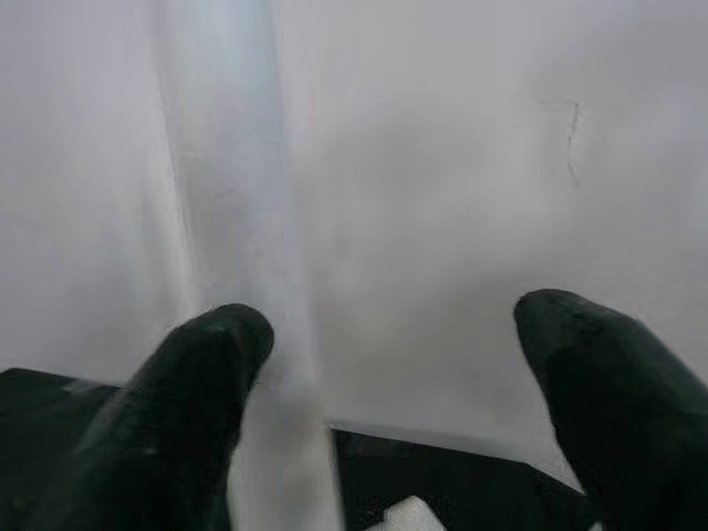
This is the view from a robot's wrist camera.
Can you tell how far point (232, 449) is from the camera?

78 mm

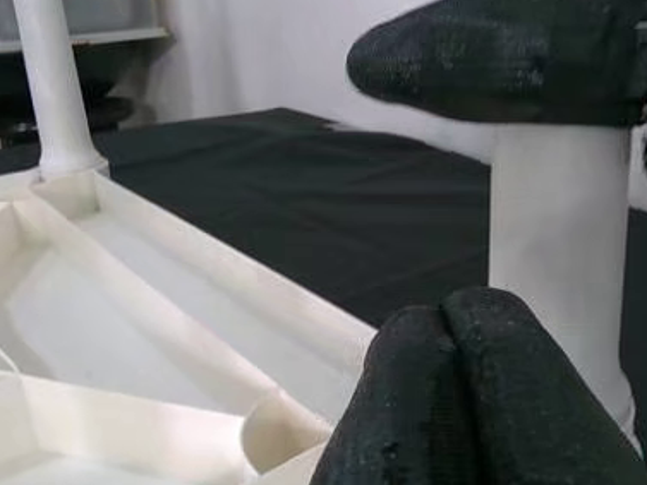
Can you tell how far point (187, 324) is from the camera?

293 mm

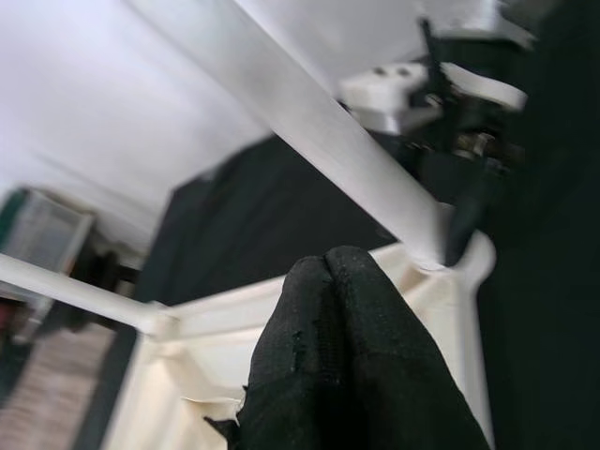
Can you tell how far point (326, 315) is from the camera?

69 mm

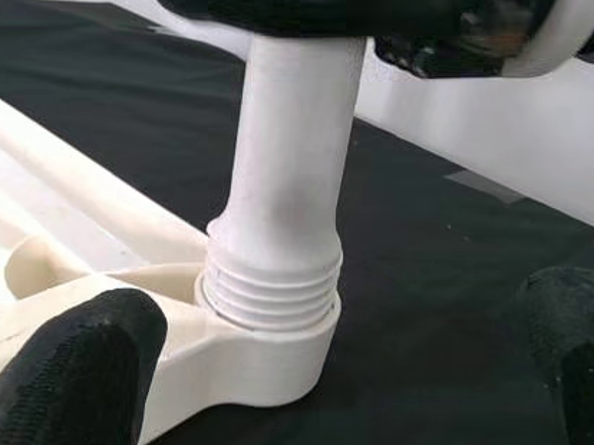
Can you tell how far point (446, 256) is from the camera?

333 mm

